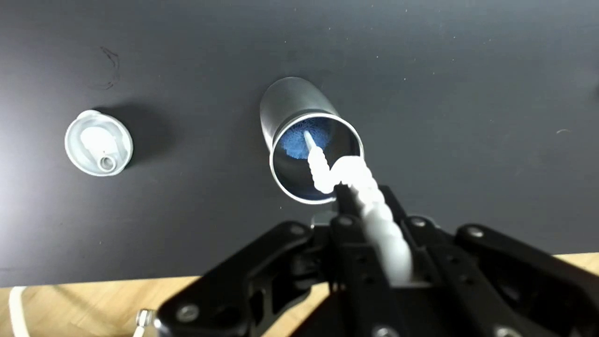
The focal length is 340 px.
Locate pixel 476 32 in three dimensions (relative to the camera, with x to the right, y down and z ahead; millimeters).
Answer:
(264, -207, 518)

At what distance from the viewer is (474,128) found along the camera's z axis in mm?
576

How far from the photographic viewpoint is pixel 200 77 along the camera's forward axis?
492 millimetres

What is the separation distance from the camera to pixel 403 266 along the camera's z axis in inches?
4.43

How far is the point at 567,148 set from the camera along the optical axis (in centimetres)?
61.5

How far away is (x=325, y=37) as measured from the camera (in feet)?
1.620

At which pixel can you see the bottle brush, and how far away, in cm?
(360, 178), 16.6 cm

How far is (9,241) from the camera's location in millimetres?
543

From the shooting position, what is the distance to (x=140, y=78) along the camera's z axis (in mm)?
483

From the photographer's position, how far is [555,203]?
657 mm

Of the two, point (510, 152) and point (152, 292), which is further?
point (152, 292)

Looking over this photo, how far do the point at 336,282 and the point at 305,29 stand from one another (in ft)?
1.468

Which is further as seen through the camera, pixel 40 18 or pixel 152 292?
pixel 152 292

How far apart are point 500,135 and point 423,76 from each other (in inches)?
7.17

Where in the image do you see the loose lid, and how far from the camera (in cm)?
[99,143], 49.3 cm

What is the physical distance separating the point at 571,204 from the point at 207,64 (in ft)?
2.328

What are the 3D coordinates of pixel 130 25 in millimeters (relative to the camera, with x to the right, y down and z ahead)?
(-227, -193, 458)

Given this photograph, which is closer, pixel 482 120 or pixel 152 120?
pixel 152 120

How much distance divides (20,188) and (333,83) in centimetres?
49.8

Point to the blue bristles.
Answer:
(299, 142)
